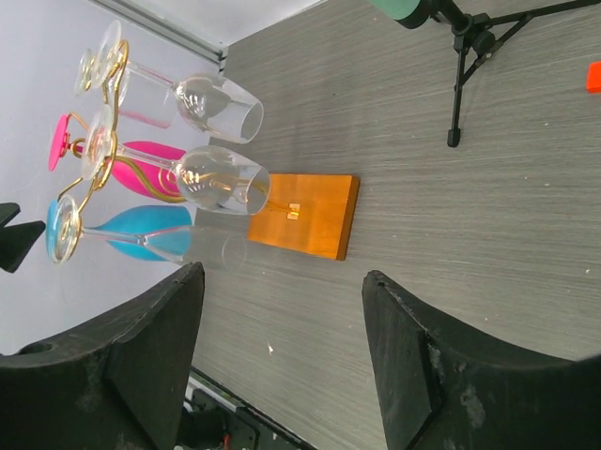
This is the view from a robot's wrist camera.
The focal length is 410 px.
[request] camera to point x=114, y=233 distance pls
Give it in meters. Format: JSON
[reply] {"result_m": 0.505}
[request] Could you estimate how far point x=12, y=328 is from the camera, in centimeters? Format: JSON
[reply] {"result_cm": 73.6}
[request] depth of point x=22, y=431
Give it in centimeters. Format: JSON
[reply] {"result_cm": 5.2}
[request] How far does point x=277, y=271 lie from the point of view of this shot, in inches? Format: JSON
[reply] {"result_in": 26.5}
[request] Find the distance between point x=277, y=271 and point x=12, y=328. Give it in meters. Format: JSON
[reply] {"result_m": 0.517}
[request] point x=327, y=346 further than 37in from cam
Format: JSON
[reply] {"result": false}
